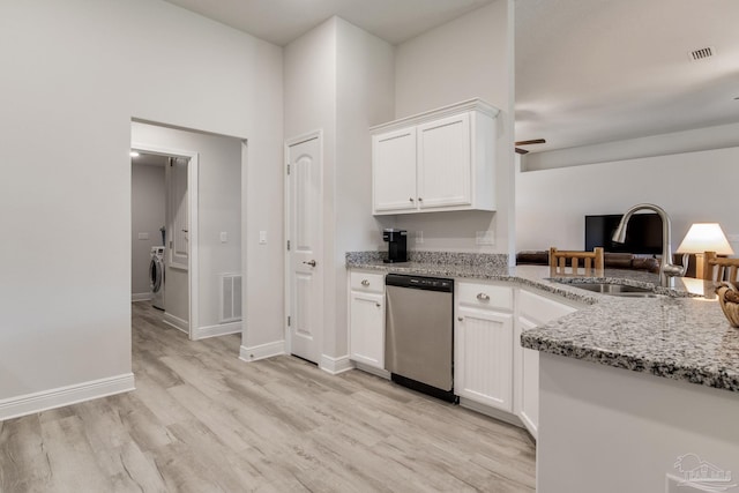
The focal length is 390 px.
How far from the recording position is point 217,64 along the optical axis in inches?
132

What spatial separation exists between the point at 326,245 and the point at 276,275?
735 mm

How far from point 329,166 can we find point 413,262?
114 cm

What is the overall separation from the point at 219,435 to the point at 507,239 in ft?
7.70

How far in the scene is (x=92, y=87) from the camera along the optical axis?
2.71m

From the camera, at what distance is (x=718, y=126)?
6641mm

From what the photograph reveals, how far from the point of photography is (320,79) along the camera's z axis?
340 cm

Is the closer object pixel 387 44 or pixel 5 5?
pixel 5 5

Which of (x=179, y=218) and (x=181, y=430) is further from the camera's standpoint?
(x=179, y=218)

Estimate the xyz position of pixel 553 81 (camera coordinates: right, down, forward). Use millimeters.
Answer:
(2281, -2045, 4785)

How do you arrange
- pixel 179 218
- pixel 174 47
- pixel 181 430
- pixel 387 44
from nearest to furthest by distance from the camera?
pixel 181 430
pixel 174 47
pixel 387 44
pixel 179 218

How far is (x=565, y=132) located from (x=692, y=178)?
2148 mm

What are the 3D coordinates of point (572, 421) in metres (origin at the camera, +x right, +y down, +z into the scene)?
(0.43, 0.38, 0.83)

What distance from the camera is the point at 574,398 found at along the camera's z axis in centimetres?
83

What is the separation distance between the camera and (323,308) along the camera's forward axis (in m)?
3.38

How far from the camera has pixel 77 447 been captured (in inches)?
82.4

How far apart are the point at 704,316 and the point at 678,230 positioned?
23.1 ft

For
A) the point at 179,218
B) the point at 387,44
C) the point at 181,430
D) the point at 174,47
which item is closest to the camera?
the point at 181,430

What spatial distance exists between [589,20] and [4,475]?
16.6 ft

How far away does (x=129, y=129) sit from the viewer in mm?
2873

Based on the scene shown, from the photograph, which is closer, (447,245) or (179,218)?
(447,245)

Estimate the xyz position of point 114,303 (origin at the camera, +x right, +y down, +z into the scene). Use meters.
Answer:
(-1.86, 0.41, 2.82)

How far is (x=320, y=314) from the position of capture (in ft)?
11.2
